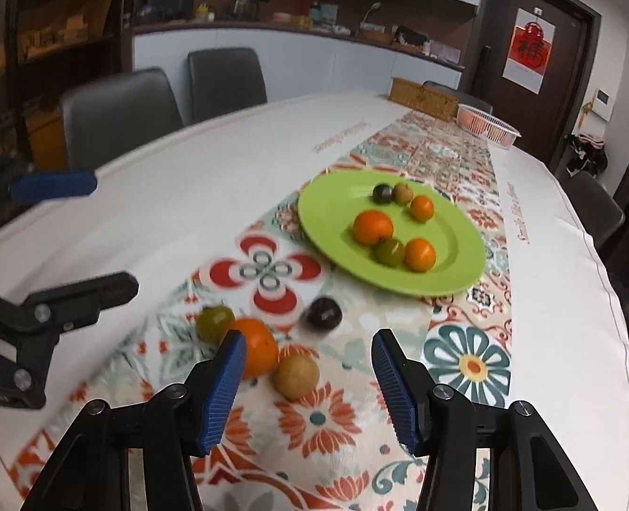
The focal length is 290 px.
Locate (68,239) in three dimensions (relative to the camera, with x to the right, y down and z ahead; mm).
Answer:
(-276, -19, 241)

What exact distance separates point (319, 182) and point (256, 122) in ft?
1.012

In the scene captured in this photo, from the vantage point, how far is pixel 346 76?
1822 mm

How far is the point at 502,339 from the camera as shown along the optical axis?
8.99 inches

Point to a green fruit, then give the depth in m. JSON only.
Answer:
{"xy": [214, 322], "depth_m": 0.181}

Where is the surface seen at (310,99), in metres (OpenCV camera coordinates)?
(-0.009, -0.457, 0.770)

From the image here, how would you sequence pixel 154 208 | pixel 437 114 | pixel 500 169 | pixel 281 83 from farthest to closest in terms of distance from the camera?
1. pixel 281 83
2. pixel 437 114
3. pixel 500 169
4. pixel 154 208

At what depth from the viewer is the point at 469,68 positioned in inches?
63.21

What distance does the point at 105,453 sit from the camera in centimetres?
4.5

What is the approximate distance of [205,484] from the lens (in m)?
0.121

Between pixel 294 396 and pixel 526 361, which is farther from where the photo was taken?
pixel 526 361

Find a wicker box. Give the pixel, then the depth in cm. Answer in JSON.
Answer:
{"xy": [423, 98], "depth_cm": 90.3}

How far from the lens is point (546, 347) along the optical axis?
225 millimetres

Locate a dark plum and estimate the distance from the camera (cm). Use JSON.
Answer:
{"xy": [324, 313], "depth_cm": 20.4}

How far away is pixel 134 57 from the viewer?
0.649 metres

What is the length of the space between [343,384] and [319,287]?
0.291 feet

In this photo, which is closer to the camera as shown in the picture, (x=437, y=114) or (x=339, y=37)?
(x=437, y=114)

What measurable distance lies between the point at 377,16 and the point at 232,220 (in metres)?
2.307

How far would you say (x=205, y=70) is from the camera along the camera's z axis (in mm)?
871

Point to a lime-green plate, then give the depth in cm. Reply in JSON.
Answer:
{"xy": [334, 216], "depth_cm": 31.6}

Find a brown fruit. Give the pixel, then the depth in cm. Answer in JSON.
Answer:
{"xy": [296, 374], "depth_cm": 16.4}

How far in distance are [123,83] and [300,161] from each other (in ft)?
2.181
